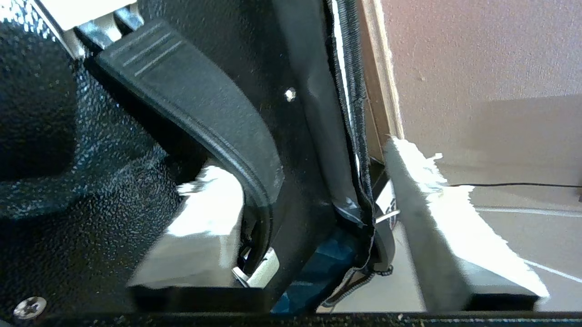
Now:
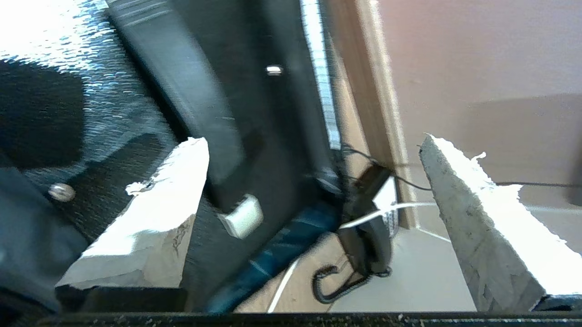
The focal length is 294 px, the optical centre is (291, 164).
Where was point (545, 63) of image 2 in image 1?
[567, 61]
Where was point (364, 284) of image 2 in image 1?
[366, 283]
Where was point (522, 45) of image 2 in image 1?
[543, 42]
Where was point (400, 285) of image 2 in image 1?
[403, 283]
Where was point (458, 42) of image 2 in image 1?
[471, 37]
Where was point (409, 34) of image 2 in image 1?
[416, 29]
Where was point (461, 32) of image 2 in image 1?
[475, 27]
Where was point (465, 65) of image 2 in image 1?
[478, 62]
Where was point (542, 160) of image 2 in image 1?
[553, 159]
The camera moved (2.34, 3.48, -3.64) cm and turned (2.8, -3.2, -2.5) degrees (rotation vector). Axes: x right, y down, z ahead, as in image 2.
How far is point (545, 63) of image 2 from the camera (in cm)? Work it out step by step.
Match in image 1: (567, 61)
Lens distortion: small
Without the rotation = (567, 61) rotated by (-2.8, 3.2, 2.5) degrees = (599, 84)
Shift in x = 599 - 545 = 54 px
Pixels from centre = 599 - 291 = 308 px
Depth = (focal length * move right - pixels from centre * move ahead) / shift = (294 * 2.34 - 308 * (-3.64)) / 54 = (687.96 - (-1121.12)) / 54 = 1809.08 / 54 = 33.5 cm
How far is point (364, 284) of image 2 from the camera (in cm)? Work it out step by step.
Match in image 1: (366, 283)
Lens distortion: small
Without the rotation = (366, 283) rotated by (-2.8, 3.2, 2.5) degrees = (380, 306)
Shift in y = 306 - 284 = 22 px
Pixels from centre = 306 - 164 = 142 px
Depth = (focal length * move down - pixels from centre * move ahead) / shift = (294 * 3.48 - 142 * (-3.64)) / 22 = (1023.12 - (-516.88)) / 22 = 1540 / 22 = 70.0 cm
